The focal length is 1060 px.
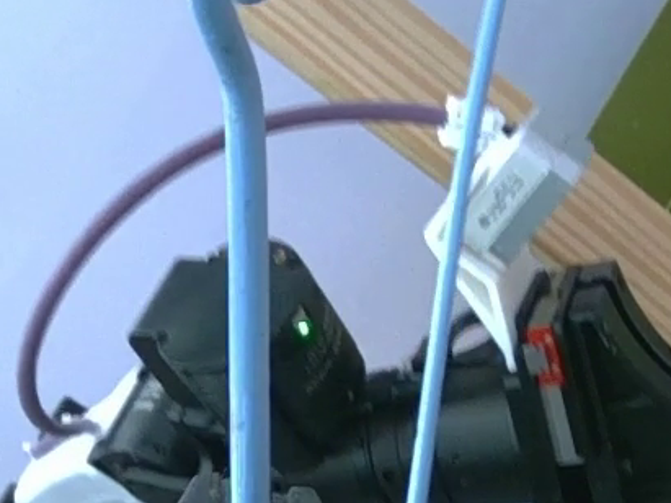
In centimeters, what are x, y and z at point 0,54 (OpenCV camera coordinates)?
(-28.0, -16.2, 88.4)

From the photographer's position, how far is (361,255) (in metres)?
1.002

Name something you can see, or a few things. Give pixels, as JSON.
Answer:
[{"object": "hanger wire", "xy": [239, 288]}]

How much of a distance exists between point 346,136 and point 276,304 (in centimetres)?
67.4

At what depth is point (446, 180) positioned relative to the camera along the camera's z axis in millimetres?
439

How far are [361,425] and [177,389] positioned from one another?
2.66 inches

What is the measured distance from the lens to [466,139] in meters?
0.332

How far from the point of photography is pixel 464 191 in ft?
1.084

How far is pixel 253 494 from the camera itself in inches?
4.75

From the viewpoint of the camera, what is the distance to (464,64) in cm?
43.2

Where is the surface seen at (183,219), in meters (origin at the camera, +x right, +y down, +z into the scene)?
(-0.135, -0.026, 0.930)

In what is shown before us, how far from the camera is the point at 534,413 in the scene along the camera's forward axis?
13.41 inches

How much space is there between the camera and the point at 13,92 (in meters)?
0.888

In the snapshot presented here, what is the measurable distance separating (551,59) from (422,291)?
26.1 centimetres

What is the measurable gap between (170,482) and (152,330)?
89 millimetres
